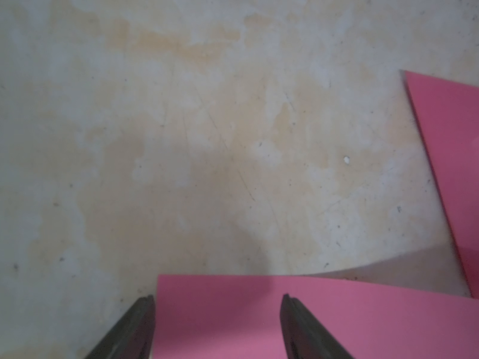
Prompt: Which is closest to the gripper fingers — the pink sheet @ <446, 130> or the pink paper @ <216, 313>?
A. the pink sheet
B. the pink paper
Response: B

